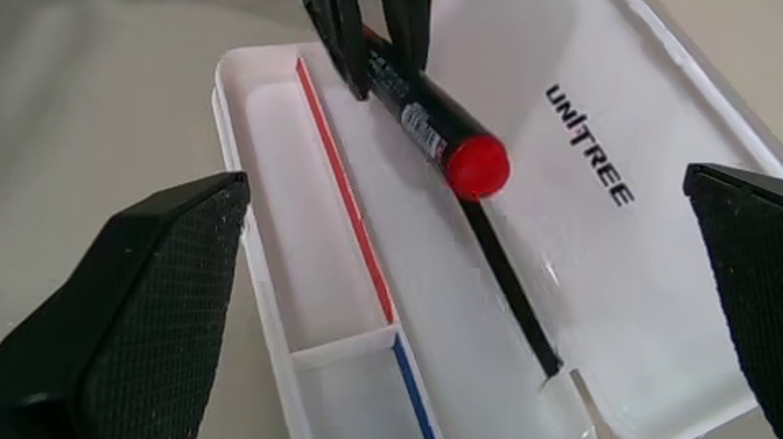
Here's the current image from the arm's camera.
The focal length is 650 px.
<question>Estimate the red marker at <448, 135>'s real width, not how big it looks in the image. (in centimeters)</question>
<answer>Maybe 1.9 cm.</answer>
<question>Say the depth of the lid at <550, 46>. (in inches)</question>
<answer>The camera is 10.0 in from the lid at <550, 46>.</answer>
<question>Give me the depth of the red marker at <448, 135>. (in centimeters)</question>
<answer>Close to 21.3 cm.</answer>
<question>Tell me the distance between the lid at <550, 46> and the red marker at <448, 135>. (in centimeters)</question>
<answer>Roughly 6.8 cm in a straight line.</answer>
